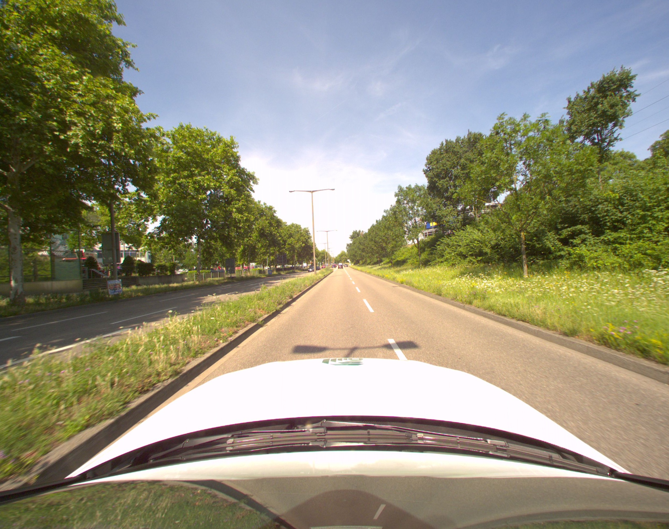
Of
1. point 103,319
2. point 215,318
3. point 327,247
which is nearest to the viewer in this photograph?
point 215,318

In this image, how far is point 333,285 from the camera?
18.3 meters

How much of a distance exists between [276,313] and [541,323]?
675 centimetres

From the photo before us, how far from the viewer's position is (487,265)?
17397 millimetres

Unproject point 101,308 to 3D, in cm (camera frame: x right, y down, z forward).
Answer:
(-1116, 210, 1173)

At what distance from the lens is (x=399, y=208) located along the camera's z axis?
2518cm

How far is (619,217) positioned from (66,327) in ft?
68.3

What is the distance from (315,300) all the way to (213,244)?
25203 mm

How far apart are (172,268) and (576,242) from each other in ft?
140

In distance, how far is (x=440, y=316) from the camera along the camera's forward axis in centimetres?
705

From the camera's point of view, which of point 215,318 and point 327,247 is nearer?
point 215,318

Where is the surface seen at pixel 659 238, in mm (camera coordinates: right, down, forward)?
(11994, -924, 9389)

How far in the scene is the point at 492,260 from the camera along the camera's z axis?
17.0 m

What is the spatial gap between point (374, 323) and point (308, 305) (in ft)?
11.6

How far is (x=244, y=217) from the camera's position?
2433cm

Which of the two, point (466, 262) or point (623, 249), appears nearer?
point (623, 249)

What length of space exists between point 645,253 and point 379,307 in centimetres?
1003

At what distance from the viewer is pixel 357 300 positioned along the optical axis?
34.9 ft

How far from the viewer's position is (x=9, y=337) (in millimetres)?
6453

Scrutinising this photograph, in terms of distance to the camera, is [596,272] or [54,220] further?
[54,220]

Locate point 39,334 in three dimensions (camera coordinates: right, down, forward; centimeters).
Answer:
(-785, 185, 657)

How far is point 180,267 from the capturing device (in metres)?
52.1

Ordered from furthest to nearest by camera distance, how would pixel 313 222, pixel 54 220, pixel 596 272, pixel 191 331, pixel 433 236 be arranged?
pixel 433 236 → pixel 313 222 → pixel 54 220 → pixel 596 272 → pixel 191 331
